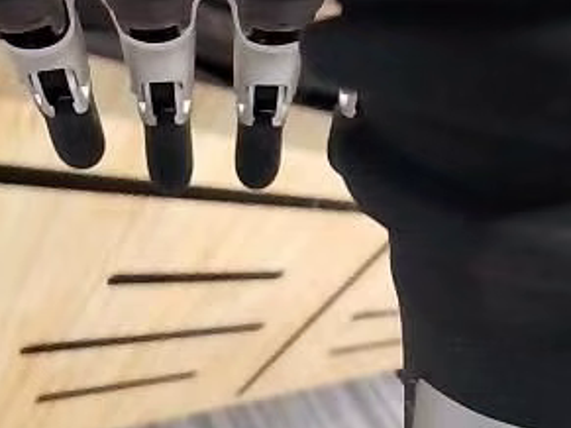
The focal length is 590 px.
Pixel (x=389, y=101) is how far from the camera? Report lengths in cm. No need to be exact. Number only.

7

How far from the camera would you say pixel (x=528, y=417) is? Report lengths in cm. No need to be exact. Number only.

7

Estimate how far from the lens pixel (x=173, y=26) is. Report lengths in cm. No need to be exact. Number only.

14

